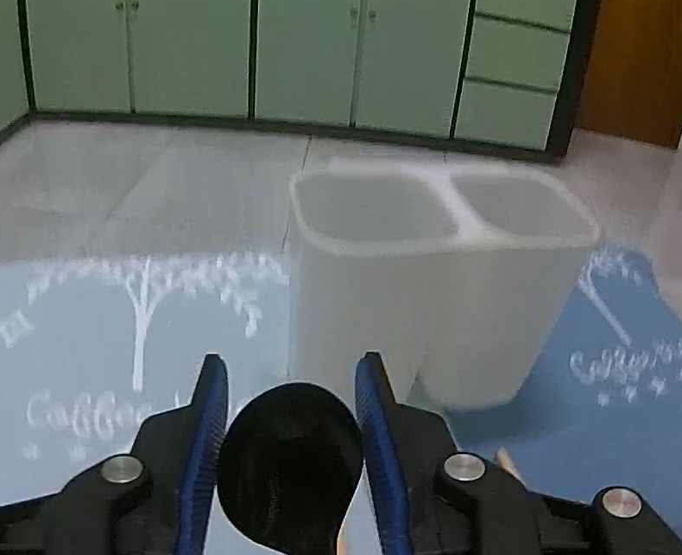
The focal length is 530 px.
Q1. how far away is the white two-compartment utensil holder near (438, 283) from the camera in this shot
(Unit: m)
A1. I'd say 0.229 m.

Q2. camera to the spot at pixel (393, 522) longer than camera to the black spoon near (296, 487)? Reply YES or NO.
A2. NO

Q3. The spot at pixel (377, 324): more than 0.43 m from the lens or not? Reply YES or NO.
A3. NO

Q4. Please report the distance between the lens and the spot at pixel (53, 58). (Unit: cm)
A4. Approximately 169.2 cm.

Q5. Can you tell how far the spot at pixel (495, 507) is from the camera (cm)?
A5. The depth is 7.4 cm.

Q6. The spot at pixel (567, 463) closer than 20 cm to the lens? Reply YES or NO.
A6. NO

